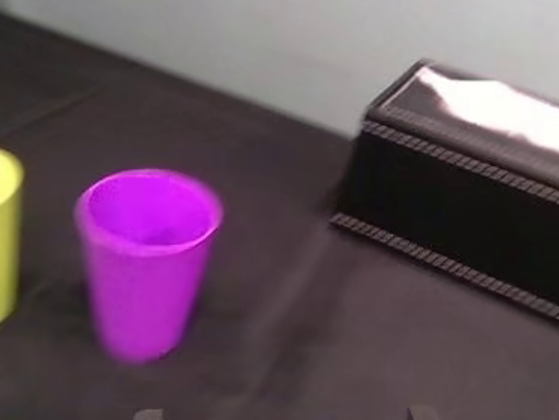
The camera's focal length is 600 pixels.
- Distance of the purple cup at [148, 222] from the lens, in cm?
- Depth: 31.6 cm.
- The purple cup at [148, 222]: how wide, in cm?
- I'd say 5.8 cm.
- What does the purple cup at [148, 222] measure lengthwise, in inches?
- It's about 3.7 in long.
